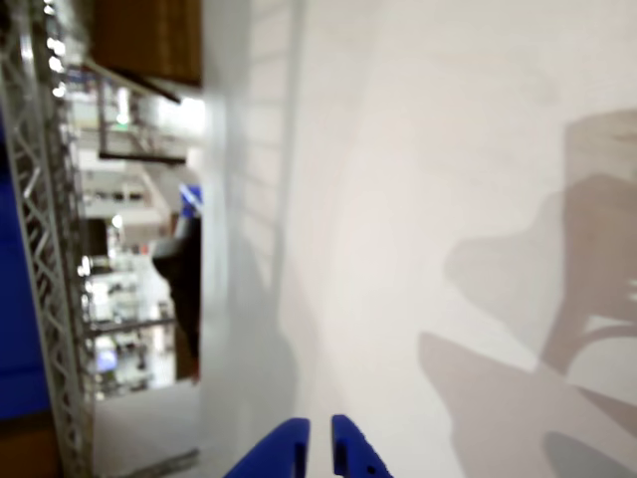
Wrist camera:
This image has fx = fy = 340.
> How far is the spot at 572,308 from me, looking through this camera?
9.4 centimetres.
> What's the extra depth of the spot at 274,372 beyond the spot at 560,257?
19.1 centimetres.
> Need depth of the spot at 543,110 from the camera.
9.3 centimetres.
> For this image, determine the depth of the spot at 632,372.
8.1 centimetres.
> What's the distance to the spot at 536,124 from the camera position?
9.5 centimetres.
